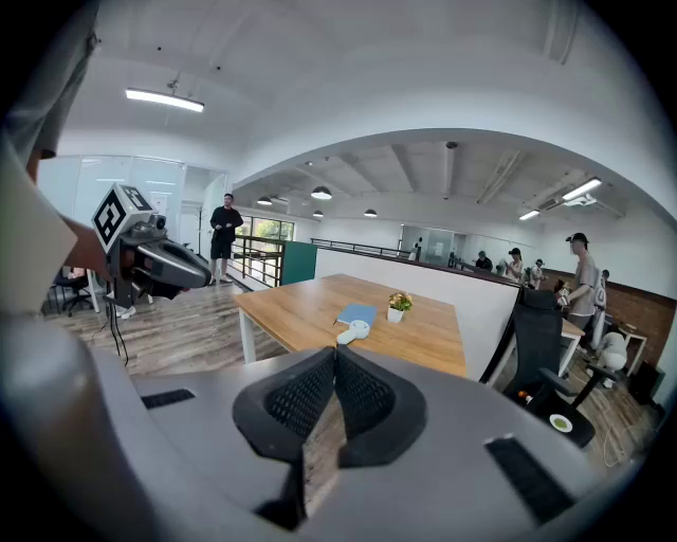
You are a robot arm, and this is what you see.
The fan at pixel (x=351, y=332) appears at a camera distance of 53.1 centimetres.
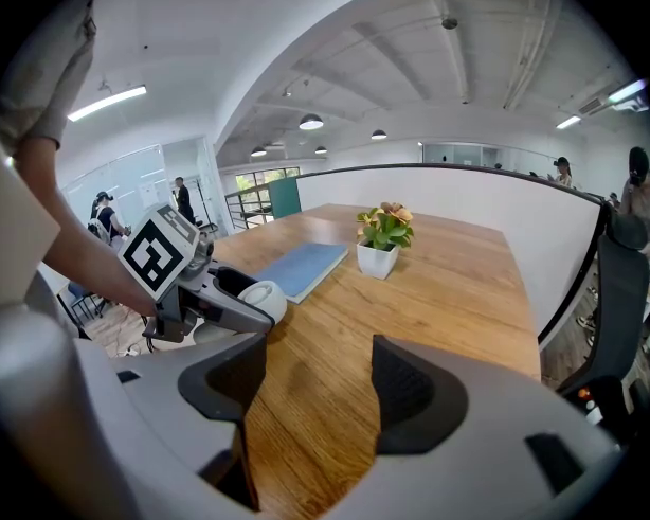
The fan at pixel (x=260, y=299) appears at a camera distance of 20.0 centimetres.
